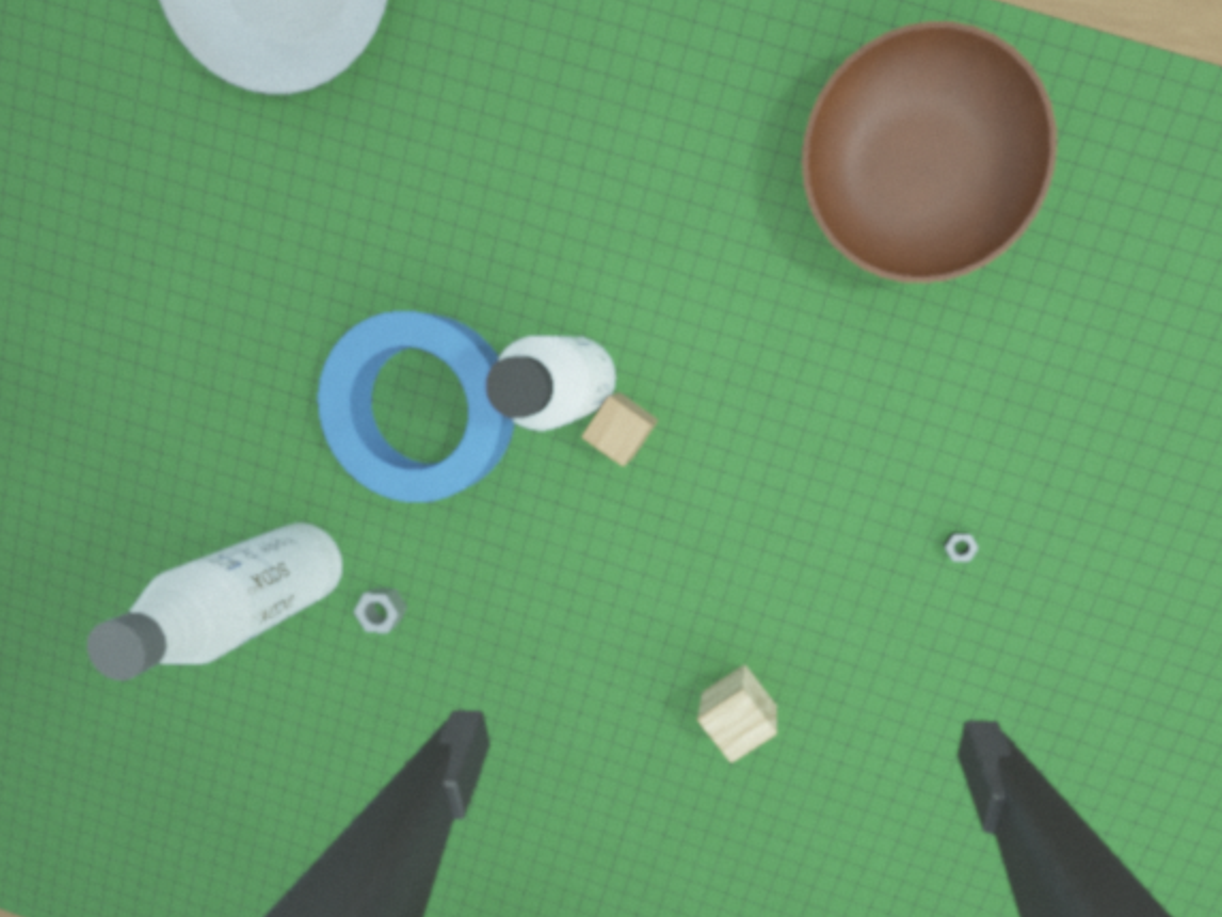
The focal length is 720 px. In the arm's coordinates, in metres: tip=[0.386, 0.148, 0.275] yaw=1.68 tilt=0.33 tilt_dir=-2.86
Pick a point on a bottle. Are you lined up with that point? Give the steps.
Bottle: at (549, 380)
Spot straight below the gripper: (753, 452)
Offset right in the image: about -0.095 m
Offset up in the image: about 0.050 m
Image right, in the arm's axes = (cos(yaw), sin(yaw)) = (cos(1.68), sin(1.68)) = (-0.109, 0.994)
Image up, in the arm's axes = (-sin(yaw), cos(yaw)) = (-0.994, -0.109)
Move = offset right * image right + offset up * image up = -0.095 * (-0.109, 0.994) + 0.050 * (-0.994, -0.109) = (-0.039, -0.100) m
Goal = tip + move = (0.386, 0.148) + (-0.039, -0.100) = (0.347, 0.048) m
Distance to move = sqrt((-0.039)^2 + (-0.100)^2) = 0.107 m
Lined up (within 0.02 m)? 0.107 >= 0.02, so no
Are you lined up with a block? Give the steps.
Block: at (619, 427)
Spot straight below the gripper: (753, 452)
Offset right in the image: about -0.077 m
Offset up in the image: about 0.019 m
Image right, in the arm's axes = (cos(yaw), sin(yaw)) = (cos(1.68), sin(1.68)) = (-0.109, 0.994)
Image up, in the arm's axes = (-sin(yaw), cos(yaw)) = (-0.994, -0.109)
Move = offset right * image right + offset up * image up = -0.077 * (-0.109, 0.994) + 0.019 * (-0.994, -0.109) = (-0.010, -0.079) m
Goal = tip + move = (0.386, 0.148) + (-0.010, -0.079) = (0.376, 0.069) m
Distance to move = sqrt((-0.010)^2 + (-0.079)^2) = 0.080 m
Lined up (within 0.02 m)? 0.080 >= 0.02, so no
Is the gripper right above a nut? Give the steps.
Nut: at (967, 551)
Spot straight below the gripper: (753, 452)
Offset right in the image: about 0.129 m
Offset up in the image: about -0.058 m
Image right, in the arm's axes = (cos(yaw), sin(yaw)) = (cos(1.68), sin(1.68)) = (-0.109, 0.994)
Image up, in the arm's axes = (-sin(yaw), cos(yaw)) = (-0.994, -0.109)
Move = offset right * image right + offset up * image up = 0.129 * (-0.109, 0.994) + (-0.058) * (-0.994, -0.109) = (0.044, 0.135) m
Goal = tip + move = (0.386, 0.148) + (0.044, 0.135) = (0.430, 0.283) m
Distance to move = sqrt(0.044^2 + 0.135^2) = 0.142 m
Lined up (within 0.02 m)? 0.142 >= 0.02, so no
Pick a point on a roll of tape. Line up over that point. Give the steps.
Roll of tape: at (359, 421)
Spot straight below the gripper: (753, 452)
Offset right in the image: about -0.245 m
Offset up in the image: about 0.019 m
Image right, in the arm's axes = (cos(yaw), sin(yaw)) = (cos(1.68), sin(1.68)) = (-0.109, 0.994)
Image up, in the arm's axes = (-sin(yaw), cos(yaw)) = (-0.994, -0.109)
Move = offset right * image right + offset up * image up = -0.245 * (-0.109, 0.994) + 0.019 * (-0.994, -0.109) = (0.008, -0.246) m
Goal = tip + move = (0.386, 0.148) + (0.008, -0.246) = (0.394, -0.098) m
Distance to move = sqrt(0.008^2 + (-0.246)^2) = 0.246 m
Already lined up (within 0.02 m)? 0.246 >= 0.02, so no
